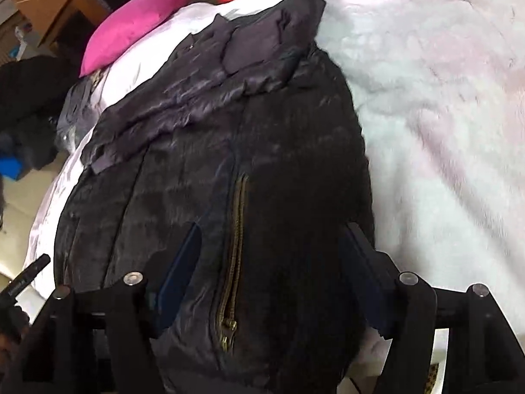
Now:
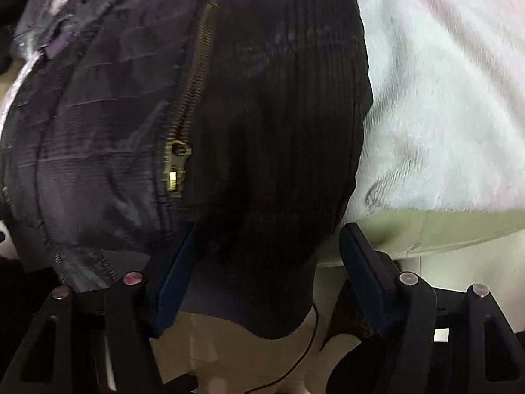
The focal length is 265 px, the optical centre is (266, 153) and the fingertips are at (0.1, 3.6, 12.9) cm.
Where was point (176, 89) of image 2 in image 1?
[220, 273]
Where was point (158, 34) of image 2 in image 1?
[198, 200]
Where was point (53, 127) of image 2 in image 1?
[114, 269]
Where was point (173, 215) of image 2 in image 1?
[229, 365]
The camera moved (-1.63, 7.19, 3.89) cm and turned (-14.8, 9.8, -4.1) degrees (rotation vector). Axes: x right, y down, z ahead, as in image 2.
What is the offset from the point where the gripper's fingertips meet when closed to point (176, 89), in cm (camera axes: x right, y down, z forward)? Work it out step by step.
Same point in image 1: (220, 273)
Lens distortion: too large to triangulate
Estimated depth: about 14.5 cm
Right of the camera: about -5.3 cm
Down from the camera: about -3.7 cm
Offset = (right, down, depth) - fingertips = (-5.3, -3.7, 14.5) - (0.1, 3.6, 12.9) = (-5.4, -7.3, 1.6) cm
Between the fingers? no
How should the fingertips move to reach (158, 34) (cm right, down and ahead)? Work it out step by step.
Same point in image 1: (198, 200)
Lens distortion: too large to triangulate
Estimated depth: about 17.4 cm
Right of the camera: about -8.2 cm
Down from the camera: about -9.0 cm
Offset = (right, down, depth) - fingertips = (-8.2, -9.0, 17.4) - (0.1, 3.6, 12.9) = (-8.3, -12.6, 4.5) cm
Between the fingers? no
